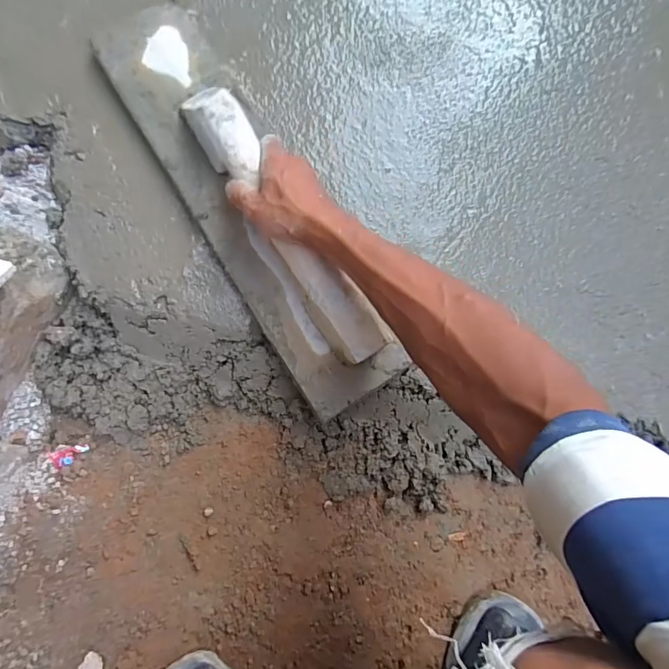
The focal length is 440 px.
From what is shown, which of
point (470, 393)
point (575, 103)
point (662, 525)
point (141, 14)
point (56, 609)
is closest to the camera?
point (662, 525)

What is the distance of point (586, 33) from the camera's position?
1.985 feet

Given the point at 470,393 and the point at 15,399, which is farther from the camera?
the point at 15,399

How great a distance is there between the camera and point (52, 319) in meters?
0.48

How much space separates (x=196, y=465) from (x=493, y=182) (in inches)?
18.96

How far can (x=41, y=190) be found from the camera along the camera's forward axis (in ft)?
1.62

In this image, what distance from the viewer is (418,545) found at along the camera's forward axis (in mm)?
516

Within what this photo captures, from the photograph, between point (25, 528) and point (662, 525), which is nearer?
point (662, 525)

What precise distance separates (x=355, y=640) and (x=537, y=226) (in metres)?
0.53

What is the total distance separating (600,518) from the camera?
22.1 centimetres

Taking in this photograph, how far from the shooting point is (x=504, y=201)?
21.73 inches

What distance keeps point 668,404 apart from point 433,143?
0.42 meters

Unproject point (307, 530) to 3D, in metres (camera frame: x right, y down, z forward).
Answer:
(-0.032, 0.227, 0.497)

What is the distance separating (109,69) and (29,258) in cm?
22.2

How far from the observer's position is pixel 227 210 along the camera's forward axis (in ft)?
1.58

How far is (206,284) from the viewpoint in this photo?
18.99 inches

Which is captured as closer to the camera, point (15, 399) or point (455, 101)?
point (15, 399)

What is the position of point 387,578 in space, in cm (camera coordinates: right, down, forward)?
(6.0, 28.5, 50.5)

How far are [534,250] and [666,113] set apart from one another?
0.26 m

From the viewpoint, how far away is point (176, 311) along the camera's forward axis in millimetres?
478

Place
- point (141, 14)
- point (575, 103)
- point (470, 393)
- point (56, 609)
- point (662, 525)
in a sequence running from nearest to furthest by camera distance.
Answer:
1. point (662, 525)
2. point (470, 393)
3. point (56, 609)
4. point (141, 14)
5. point (575, 103)

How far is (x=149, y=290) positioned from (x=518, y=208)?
0.44 m

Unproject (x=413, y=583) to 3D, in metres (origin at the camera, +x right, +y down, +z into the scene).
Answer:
(0.091, 0.293, 0.510)
